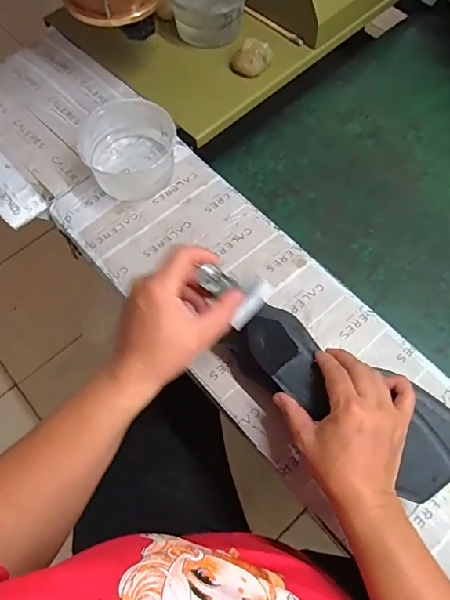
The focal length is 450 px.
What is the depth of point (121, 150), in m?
0.543
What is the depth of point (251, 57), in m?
0.633
